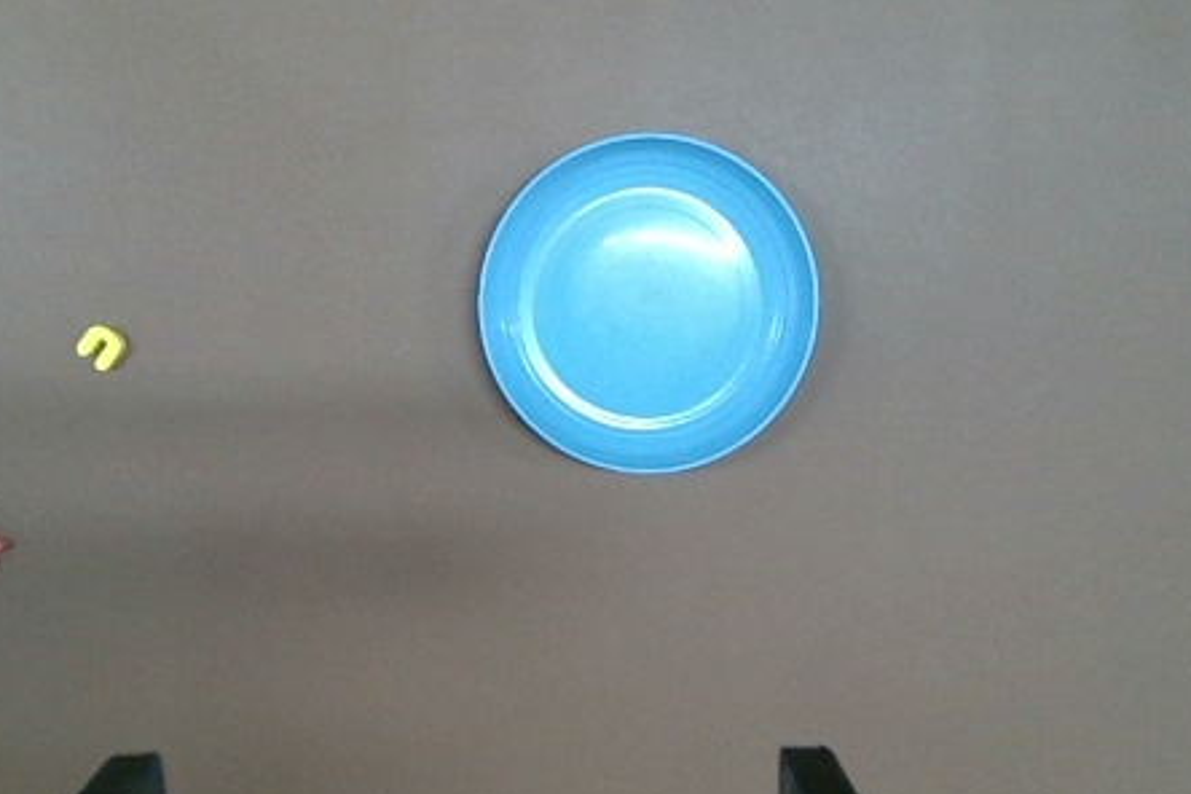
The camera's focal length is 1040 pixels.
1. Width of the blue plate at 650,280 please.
19.6 cm
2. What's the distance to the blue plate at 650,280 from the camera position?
61.8 cm
